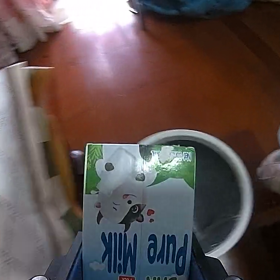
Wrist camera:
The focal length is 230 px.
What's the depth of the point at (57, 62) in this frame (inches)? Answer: About 40.8 in.
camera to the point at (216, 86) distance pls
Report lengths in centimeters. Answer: About 81.4 cm.
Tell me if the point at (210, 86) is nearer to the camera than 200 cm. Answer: yep
